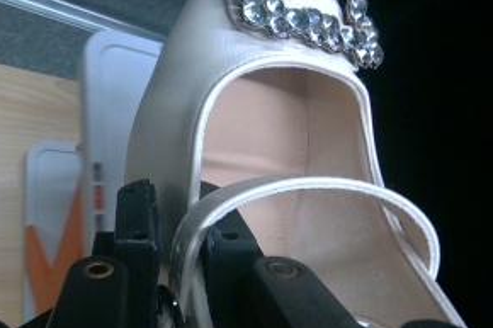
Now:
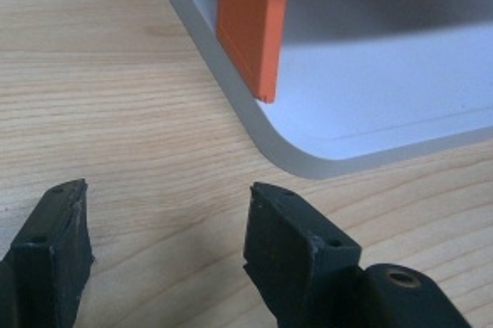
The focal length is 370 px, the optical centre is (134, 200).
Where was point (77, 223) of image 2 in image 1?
on the gripper
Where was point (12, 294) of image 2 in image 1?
on the gripper
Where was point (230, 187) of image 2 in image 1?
out of view
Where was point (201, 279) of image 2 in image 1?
out of view
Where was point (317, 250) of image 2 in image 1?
on the gripper
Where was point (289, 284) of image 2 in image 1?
on the gripper
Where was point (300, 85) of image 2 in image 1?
out of view
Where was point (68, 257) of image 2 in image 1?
on the gripper
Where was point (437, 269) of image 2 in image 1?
out of view
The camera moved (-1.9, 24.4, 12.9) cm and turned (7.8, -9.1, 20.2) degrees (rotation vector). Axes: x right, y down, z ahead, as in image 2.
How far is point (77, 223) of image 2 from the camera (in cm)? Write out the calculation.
Match in image 1: it moves with the camera, so can't triangulate
Depth by eye ≈ 8.4 cm
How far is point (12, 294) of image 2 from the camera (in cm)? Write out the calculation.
Match in image 1: it moves with the camera, so can't triangulate
Depth by eye ≈ 6.1 cm
